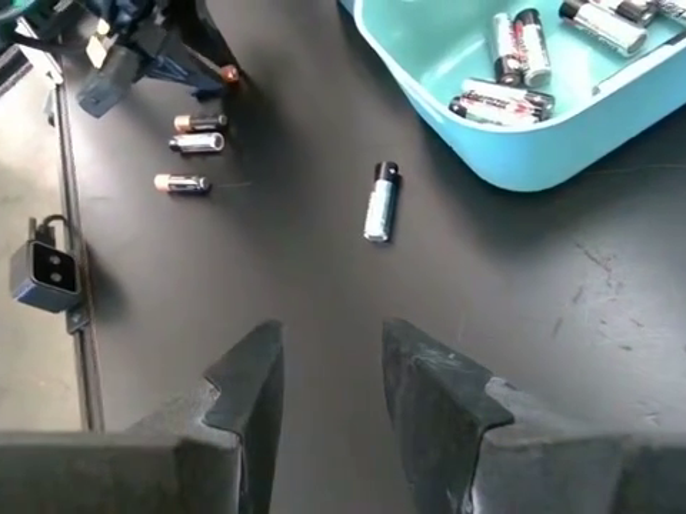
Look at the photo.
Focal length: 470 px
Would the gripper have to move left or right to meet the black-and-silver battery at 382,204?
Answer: right
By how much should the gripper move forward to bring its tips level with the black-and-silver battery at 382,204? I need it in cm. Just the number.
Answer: 17.8
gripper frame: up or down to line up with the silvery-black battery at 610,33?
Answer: up
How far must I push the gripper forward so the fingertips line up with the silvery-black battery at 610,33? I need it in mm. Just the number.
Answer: 181
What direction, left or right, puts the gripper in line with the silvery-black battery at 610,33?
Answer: right
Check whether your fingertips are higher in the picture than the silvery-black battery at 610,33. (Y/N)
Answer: N.
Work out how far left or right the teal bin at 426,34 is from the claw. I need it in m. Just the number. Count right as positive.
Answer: 0.077
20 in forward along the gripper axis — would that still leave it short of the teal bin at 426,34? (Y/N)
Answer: N.
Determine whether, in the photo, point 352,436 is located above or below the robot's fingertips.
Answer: Below.
